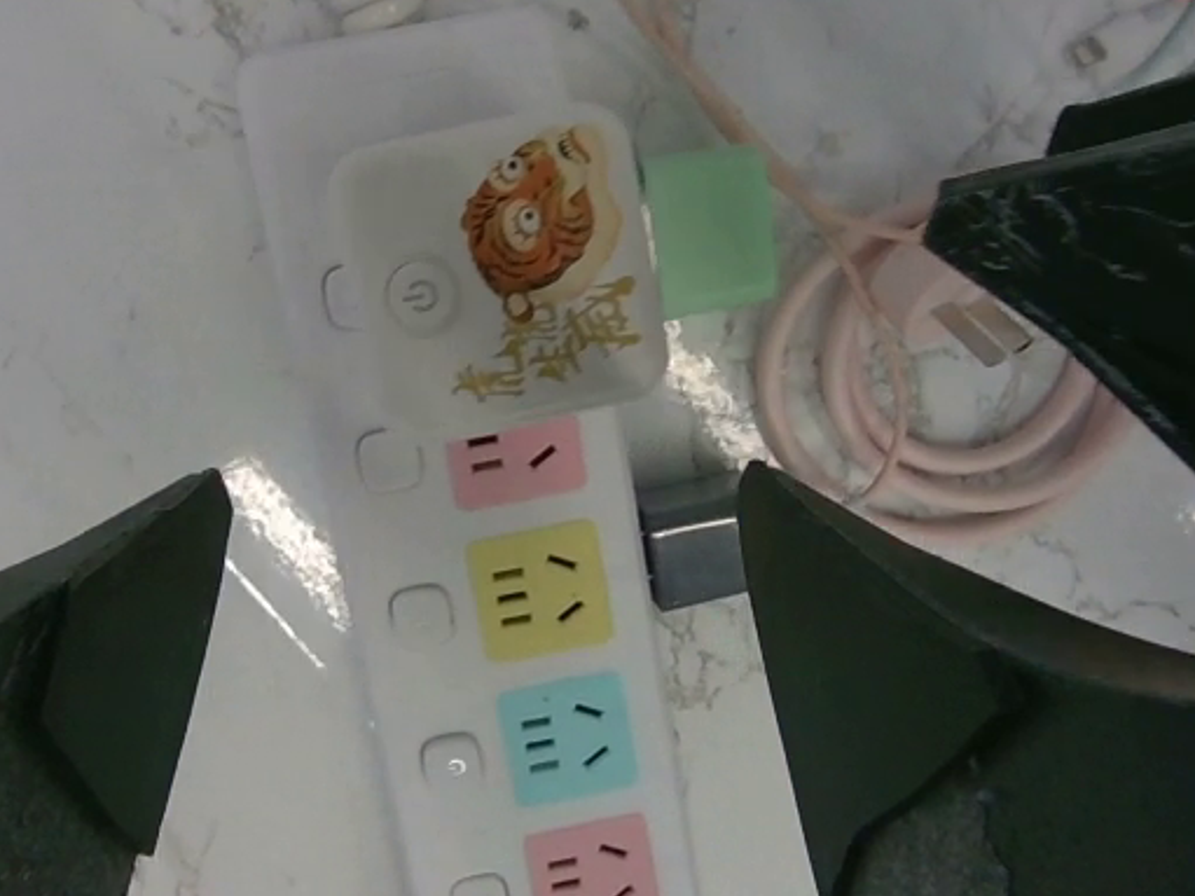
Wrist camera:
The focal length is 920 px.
Which way, right or left in the camera's view, would the plug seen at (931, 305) move if kicked on the side turned toward the white cube adaptor?
=> right
Would shifting the white cube adaptor a little to the right in the picture bring it closer to the plug there?
=> yes
